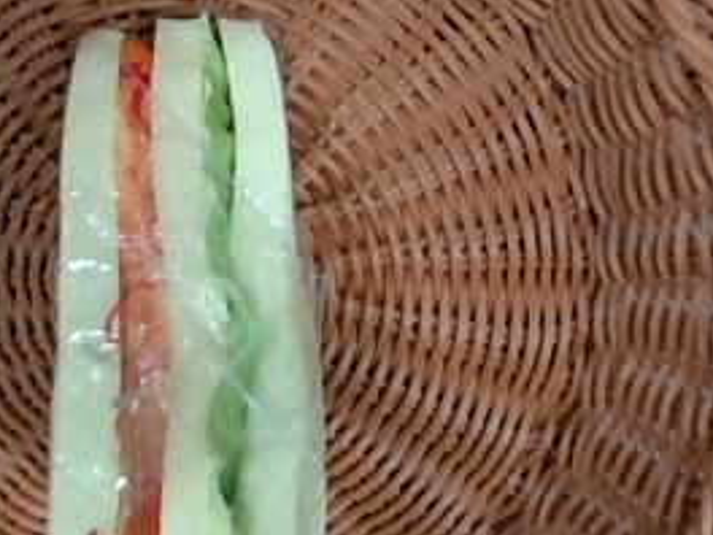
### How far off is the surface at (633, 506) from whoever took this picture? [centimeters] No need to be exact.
The surface at (633, 506) has a depth from the camera of 27 centimetres.

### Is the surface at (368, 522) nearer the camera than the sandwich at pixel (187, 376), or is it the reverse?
Of the surface at (368, 522) and the sandwich at pixel (187, 376), nearest the camera position is the sandwich at pixel (187, 376).

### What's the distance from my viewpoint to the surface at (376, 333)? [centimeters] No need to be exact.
From the lens, the surface at (376, 333) is about 28 centimetres away.

